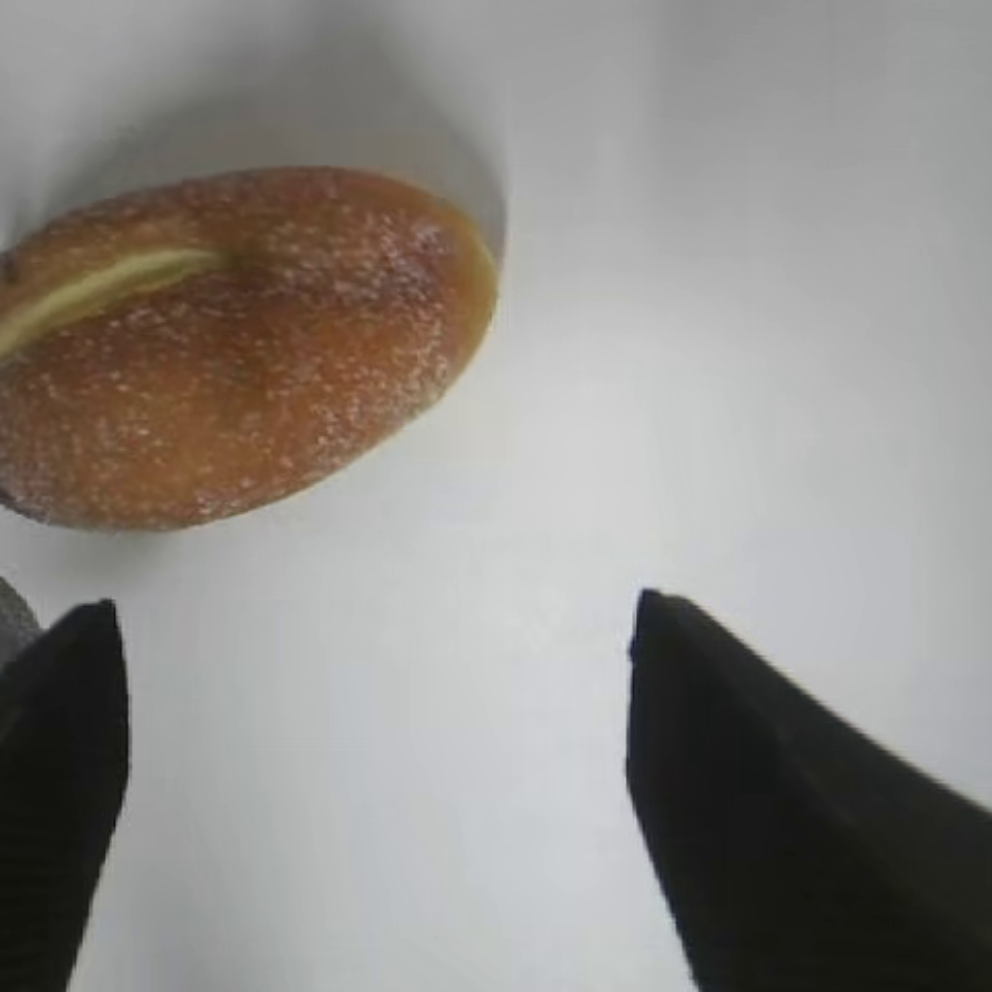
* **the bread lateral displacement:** Left: 3.0 centimetres.
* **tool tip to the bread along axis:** 6.6 centimetres.
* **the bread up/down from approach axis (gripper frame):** Up: 1.9 centimetres.
